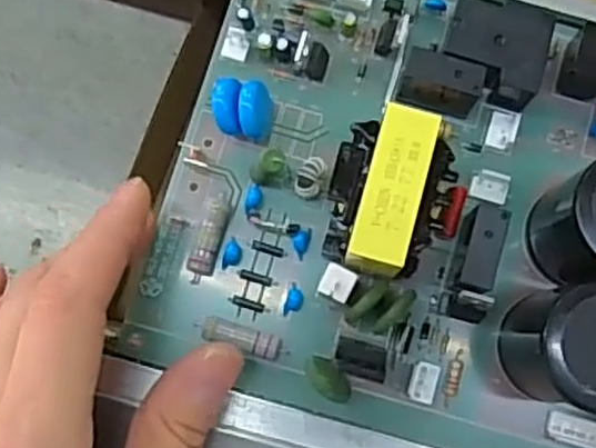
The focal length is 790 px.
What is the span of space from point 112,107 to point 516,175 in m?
0.195

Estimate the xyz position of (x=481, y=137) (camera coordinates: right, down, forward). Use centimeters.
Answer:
(6.0, -2.8, 25.6)

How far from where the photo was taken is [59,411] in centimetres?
18.8

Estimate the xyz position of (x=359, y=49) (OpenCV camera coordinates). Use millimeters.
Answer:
(21, -58, 261)

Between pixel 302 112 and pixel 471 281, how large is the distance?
79mm

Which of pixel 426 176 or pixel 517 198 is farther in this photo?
pixel 517 198

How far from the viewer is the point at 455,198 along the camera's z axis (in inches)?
9.68

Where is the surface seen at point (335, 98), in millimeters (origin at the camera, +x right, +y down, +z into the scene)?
(13, -41, 260)

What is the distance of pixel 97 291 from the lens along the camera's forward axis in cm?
20.2

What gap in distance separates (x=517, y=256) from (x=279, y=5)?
0.375 ft

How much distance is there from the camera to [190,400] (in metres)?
0.214

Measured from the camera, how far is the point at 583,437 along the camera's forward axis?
0.239 meters

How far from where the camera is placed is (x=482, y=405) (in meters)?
0.245

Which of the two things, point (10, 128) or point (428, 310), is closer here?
point (428, 310)

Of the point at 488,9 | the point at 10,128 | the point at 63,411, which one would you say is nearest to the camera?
the point at 63,411

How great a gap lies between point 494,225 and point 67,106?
221mm

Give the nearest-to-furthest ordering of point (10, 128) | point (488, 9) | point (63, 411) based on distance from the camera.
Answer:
1. point (63, 411)
2. point (488, 9)
3. point (10, 128)

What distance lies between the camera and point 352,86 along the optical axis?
0.853ft

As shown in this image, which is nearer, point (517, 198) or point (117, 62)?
point (517, 198)

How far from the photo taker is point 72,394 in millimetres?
192

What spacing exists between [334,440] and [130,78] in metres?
0.203

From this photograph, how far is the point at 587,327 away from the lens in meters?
0.198

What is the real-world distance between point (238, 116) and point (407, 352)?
9.0cm
